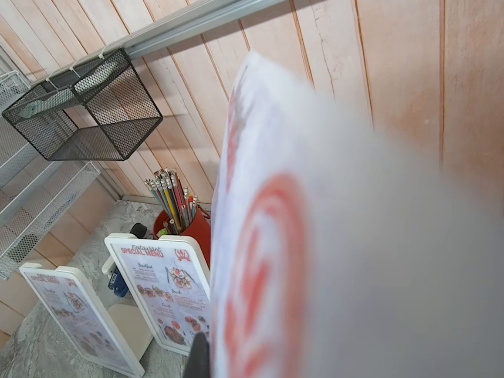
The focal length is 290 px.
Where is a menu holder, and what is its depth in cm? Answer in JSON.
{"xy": [111, 336], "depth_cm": 44.8}
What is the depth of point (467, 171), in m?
0.372
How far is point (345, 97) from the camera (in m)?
0.389
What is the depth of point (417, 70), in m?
0.327
